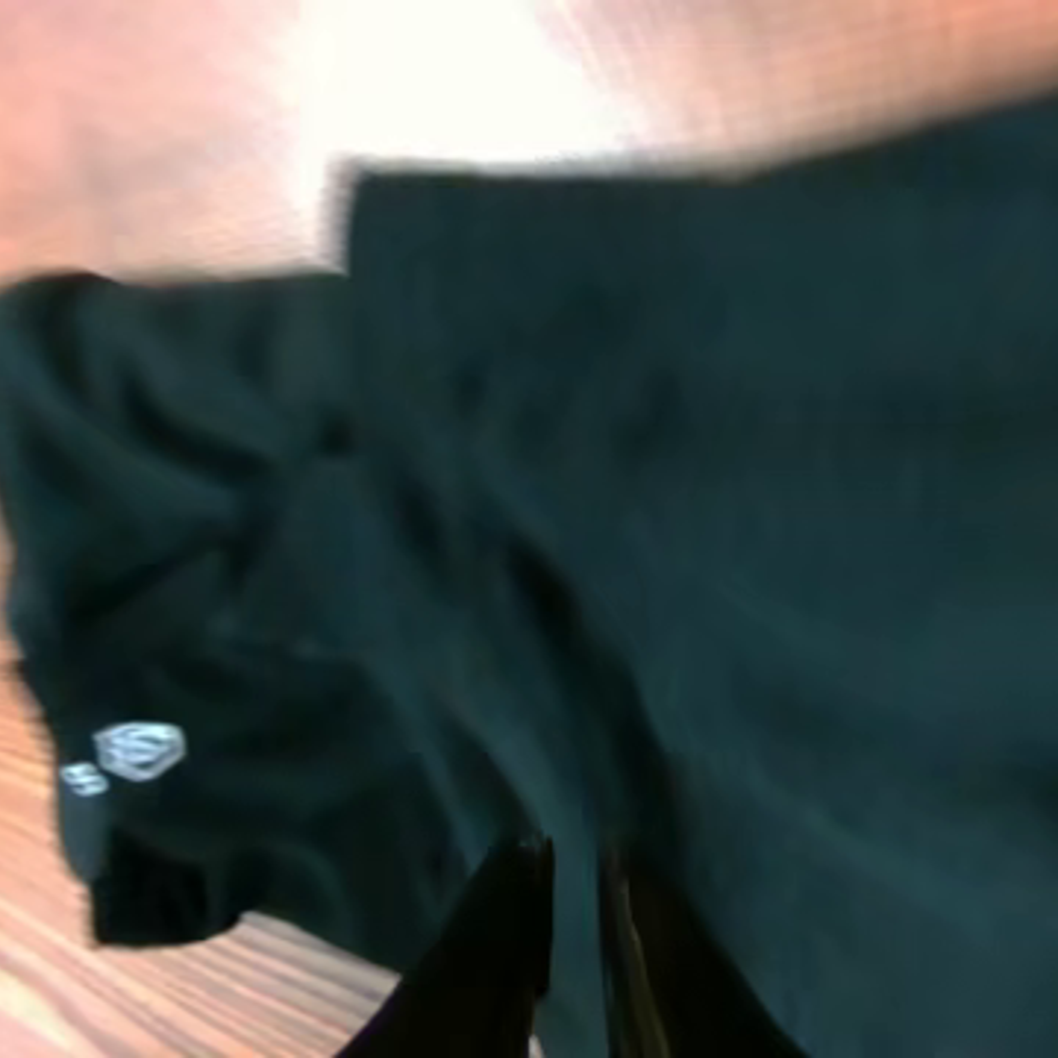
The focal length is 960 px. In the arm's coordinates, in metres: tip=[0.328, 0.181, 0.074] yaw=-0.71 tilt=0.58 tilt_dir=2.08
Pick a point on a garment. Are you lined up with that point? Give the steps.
Garment: at (859, 527)
Where the gripper would land: (829, 634)
Offset right in the picture ≈ 0.004 m
Offset up in the picture ≈ 0.020 m
Picture right, in the arm's axes = (cos(yaw), sin(yaw)) = (cos(-0.71), sin(-0.71)) = (0.758, -0.652)
Picture up, in the arm's axes = (-sin(yaw), cos(yaw)) = (0.652, 0.758)
Move = offset right × picture right + offset up × picture up = 0.004 × (0.758, -0.652) + 0.020 × (0.652, 0.758) = (0.016, 0.013) m
Target = tip + move = (0.328, 0.181) + (0.016, 0.013) = (0.344, 0.194) m
Distance to move = √(0.016² + 0.013²) = 0.021 m
Lined up (within 0.02 m)? 0.021 ≥ 0.02, so no
